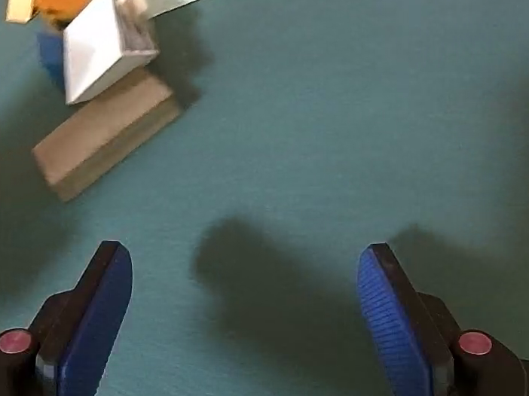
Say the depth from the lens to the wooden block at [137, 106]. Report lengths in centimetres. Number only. 17.7
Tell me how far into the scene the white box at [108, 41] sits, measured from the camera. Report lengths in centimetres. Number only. 17.6
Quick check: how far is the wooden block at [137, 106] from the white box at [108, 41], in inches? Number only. 1.1
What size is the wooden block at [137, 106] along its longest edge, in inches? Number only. 2.4
